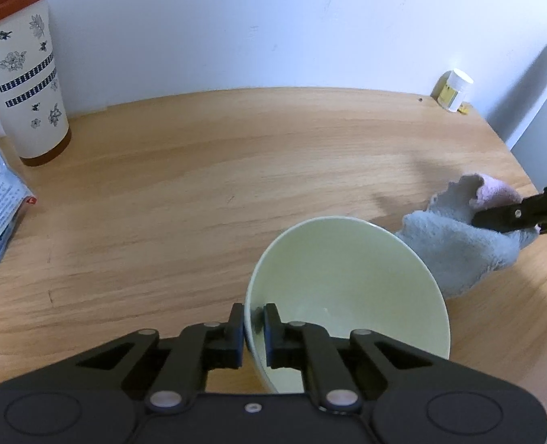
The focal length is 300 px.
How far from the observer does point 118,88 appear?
284mm

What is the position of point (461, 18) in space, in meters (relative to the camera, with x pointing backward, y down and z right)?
(-0.309, -0.306, 0.284)

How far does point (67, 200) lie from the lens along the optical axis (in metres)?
0.222

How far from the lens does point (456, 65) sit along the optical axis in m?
0.392

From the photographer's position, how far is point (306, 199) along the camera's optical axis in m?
0.263

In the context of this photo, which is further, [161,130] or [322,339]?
[161,130]

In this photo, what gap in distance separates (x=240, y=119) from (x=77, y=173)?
0.176 m

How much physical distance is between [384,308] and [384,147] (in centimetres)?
21.7

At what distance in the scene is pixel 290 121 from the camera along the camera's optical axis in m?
0.321

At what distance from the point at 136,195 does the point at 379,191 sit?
0.732 ft

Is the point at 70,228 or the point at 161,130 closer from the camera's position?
the point at 70,228

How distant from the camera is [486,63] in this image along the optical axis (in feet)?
1.300

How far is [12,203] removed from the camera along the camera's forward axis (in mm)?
181

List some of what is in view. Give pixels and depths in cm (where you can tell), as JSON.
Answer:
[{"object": "pale green bowl", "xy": [351, 283], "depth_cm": 17.4}, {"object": "small white bottle", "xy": [454, 90], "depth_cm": 39.5}, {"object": "wooden table", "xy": [214, 170], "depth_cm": 26.3}, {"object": "cloth", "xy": [460, 243]}, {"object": "brown lid", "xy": [14, 0]}]

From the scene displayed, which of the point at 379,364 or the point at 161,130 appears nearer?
the point at 379,364

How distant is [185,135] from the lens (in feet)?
0.932

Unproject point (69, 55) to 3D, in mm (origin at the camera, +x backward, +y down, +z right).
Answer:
(-223, -176, -205)

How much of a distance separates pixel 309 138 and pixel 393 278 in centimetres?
18.9
